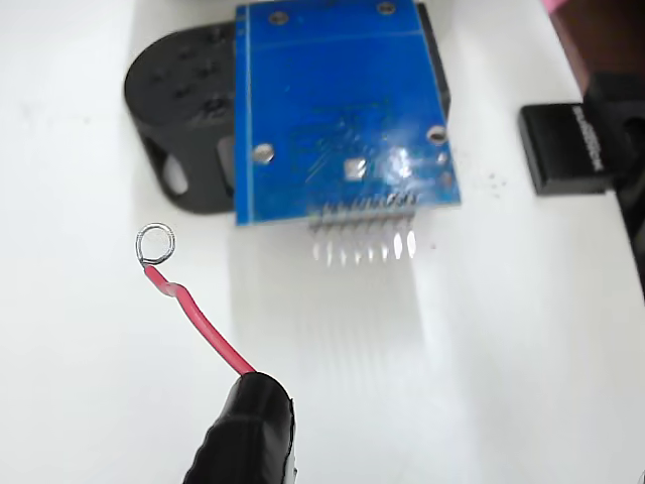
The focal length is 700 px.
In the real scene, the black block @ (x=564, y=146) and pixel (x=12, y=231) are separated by 12.0 inches, point to point.
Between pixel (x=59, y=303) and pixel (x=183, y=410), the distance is 3.5 inches.
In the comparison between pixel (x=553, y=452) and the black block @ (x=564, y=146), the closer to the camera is pixel (x=553, y=452).
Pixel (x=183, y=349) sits 12.4 inches from the camera.
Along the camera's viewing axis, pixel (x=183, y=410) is 11.9 inches out.
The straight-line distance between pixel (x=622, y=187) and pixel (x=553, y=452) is 5.8 inches.
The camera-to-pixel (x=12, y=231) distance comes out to 13.6 inches.
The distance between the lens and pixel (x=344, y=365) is 12.3 inches.
